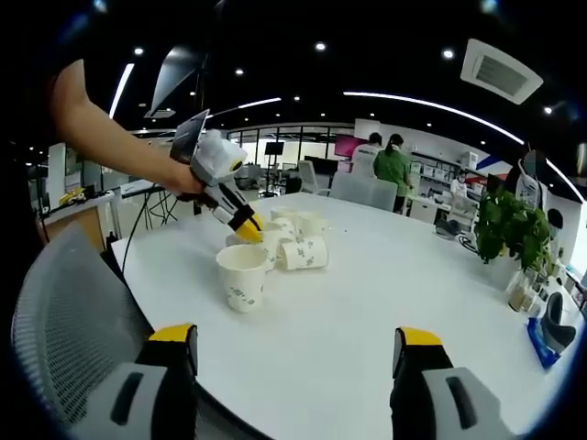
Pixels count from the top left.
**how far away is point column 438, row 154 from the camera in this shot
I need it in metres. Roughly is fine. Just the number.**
3.7

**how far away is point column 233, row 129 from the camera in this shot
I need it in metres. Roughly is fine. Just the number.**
5.3

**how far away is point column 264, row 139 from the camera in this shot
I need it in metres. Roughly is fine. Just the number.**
5.2

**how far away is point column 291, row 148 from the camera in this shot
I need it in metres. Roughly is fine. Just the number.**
5.2

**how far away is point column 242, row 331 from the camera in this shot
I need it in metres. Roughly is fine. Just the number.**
0.2

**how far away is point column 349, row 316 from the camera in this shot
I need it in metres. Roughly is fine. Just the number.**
0.3

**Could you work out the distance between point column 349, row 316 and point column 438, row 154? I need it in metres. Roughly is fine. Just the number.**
5.6

